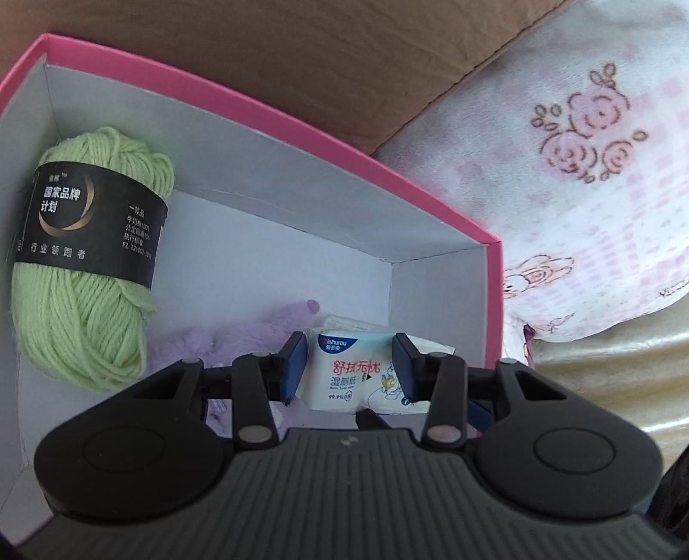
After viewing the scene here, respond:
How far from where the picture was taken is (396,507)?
0.042 meters

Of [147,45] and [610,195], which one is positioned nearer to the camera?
[147,45]

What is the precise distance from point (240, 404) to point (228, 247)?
14.6cm

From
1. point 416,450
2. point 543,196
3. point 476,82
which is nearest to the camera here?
point 416,450

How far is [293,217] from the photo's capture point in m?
0.210

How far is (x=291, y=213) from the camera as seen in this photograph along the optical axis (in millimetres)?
204

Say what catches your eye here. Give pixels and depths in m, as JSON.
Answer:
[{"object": "white wet-wipe pack", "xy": [358, 375], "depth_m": 0.151}, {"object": "pink box", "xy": [276, 121], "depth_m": 0.115}, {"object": "green yarn ball", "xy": [86, 259], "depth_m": 0.092}]

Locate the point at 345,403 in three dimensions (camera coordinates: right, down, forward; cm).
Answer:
(-0.1, 6.8, 14.8)

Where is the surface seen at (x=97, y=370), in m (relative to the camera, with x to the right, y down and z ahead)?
(-0.102, 0.043, 0.097)

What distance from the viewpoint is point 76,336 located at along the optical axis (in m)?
0.088

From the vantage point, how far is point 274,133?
12.2 centimetres

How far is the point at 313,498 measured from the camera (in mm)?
43

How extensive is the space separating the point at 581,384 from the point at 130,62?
0.959m

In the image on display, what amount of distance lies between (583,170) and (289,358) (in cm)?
20.2

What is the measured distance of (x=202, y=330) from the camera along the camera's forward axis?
0.165 metres

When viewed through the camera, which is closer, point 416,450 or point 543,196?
point 416,450

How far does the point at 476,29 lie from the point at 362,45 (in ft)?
0.162

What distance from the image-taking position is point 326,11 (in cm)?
8.3
